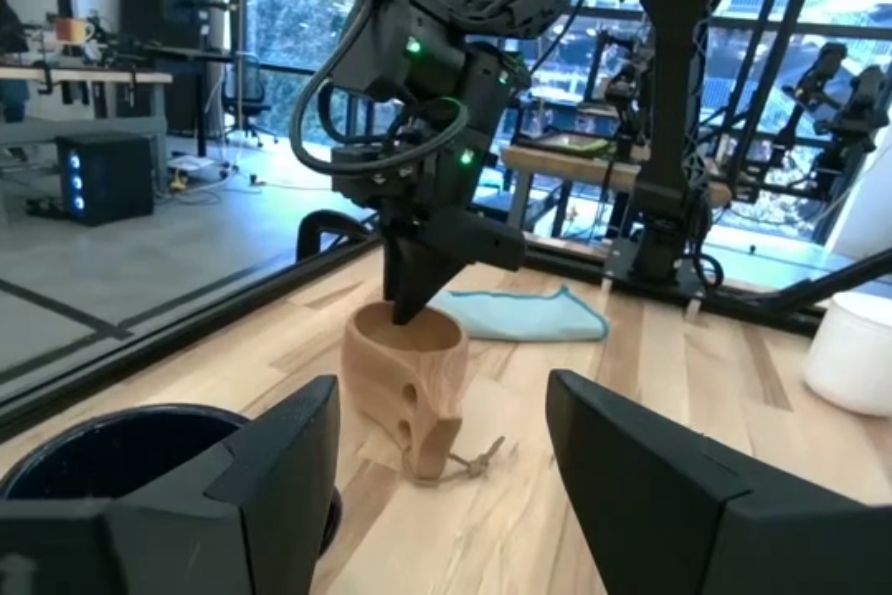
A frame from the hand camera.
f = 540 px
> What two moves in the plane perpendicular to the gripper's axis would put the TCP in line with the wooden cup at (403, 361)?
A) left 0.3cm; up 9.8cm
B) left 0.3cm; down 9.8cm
B)
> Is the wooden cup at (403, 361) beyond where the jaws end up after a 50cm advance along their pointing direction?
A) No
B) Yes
A)
